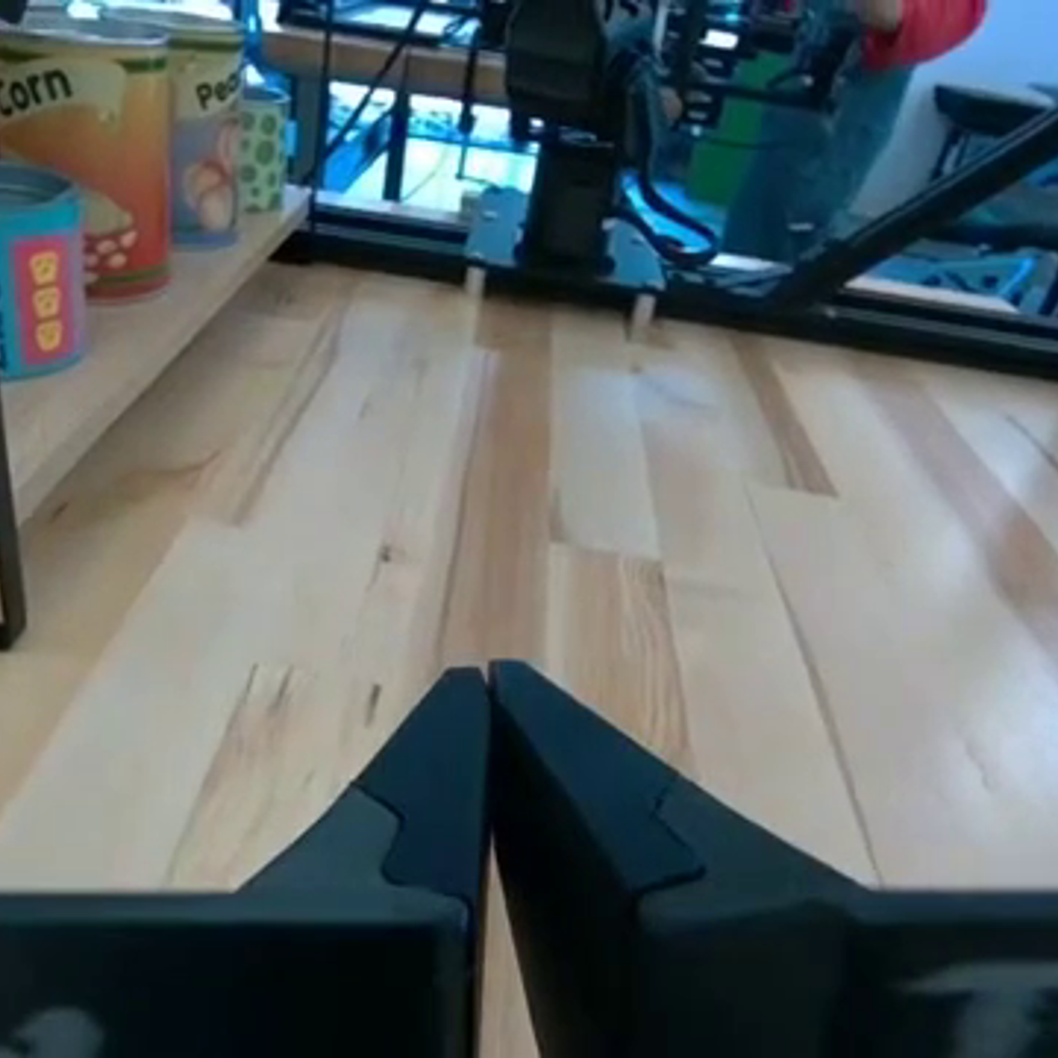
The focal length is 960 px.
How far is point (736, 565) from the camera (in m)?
0.361
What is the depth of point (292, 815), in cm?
23.7
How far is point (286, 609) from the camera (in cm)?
30.6
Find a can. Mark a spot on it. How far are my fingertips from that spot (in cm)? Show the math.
Where the fingertips would meet: at (482, 704), depth ≈ 11.0 cm
Can: at (80, 72), depth ≈ 33.7 cm
Forward = object depth − fingertip depth = 33.7 − 11.0 = 22.7 cm
Right of the fingertips ≈ -12.2 cm
Down from the fingertips ≈ -18.5 cm
Distance = √(forward² + right² + down²) = √(22.7² + (-12.2)² + (-18.5)²) = 31.7 cm
